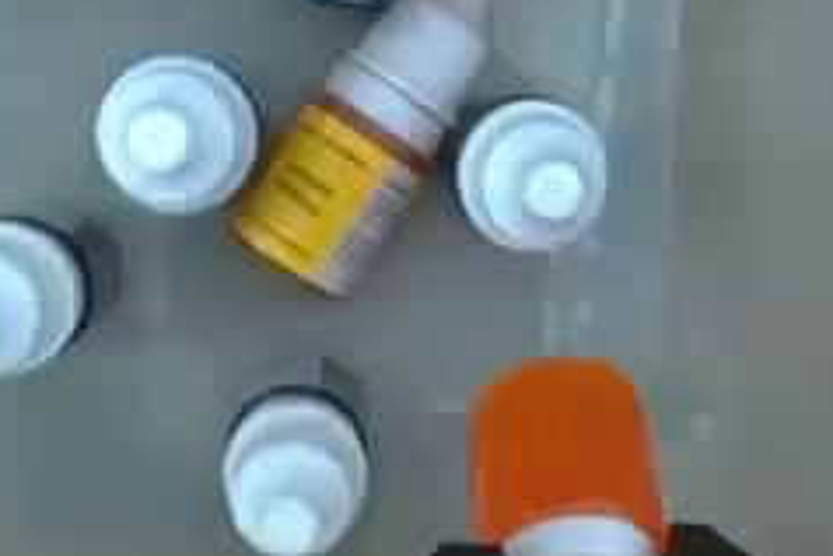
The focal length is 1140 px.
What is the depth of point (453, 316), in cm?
16.8
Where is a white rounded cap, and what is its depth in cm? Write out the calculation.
Location: (530, 155)
Edges: (532, 99), (532, 250)
Apparent size = 250 - 99 = 151 px
Real size ≈ 1.9 cm
Distance from the camera = focal length * real size / apparent size = 1140 * 1.9 / 151 = 14.3 cm
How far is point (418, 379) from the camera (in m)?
0.17
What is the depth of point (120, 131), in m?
0.12
